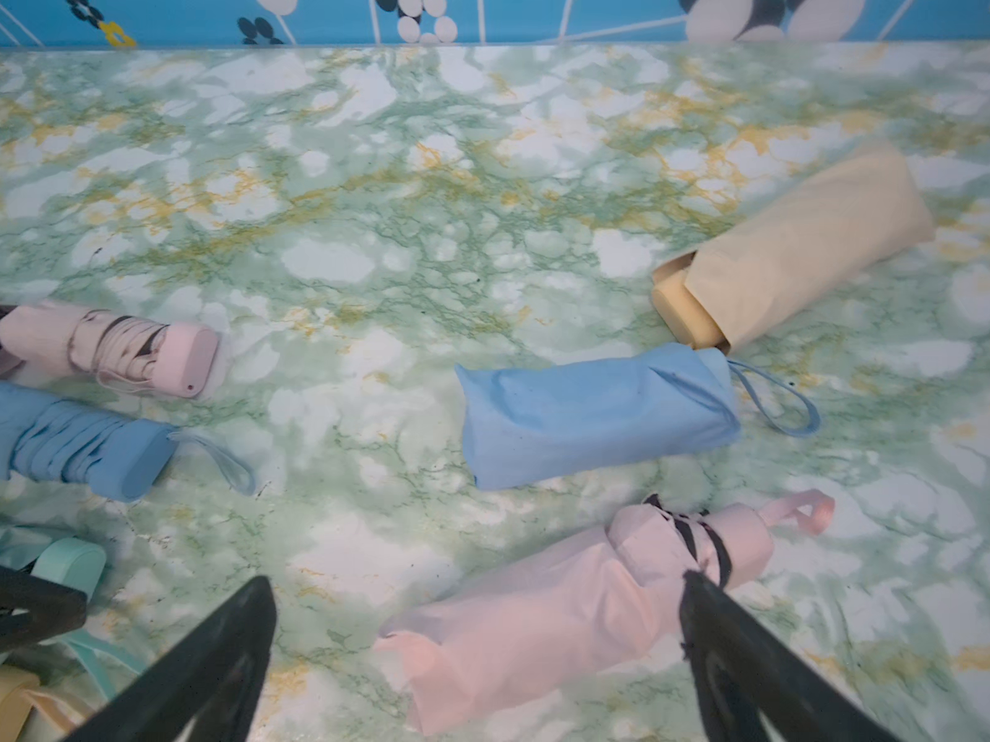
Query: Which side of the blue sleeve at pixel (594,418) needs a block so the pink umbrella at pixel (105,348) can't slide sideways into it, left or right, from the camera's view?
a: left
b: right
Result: a: left
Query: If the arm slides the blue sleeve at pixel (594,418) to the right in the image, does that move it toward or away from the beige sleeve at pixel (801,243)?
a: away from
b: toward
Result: b: toward
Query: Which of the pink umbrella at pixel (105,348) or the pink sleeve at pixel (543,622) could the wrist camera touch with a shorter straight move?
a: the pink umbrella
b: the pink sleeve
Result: b: the pink sleeve
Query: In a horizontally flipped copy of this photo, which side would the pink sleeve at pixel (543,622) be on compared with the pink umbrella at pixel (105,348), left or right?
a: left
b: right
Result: a: left
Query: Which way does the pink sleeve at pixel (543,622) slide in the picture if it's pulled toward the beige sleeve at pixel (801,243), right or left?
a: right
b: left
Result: a: right
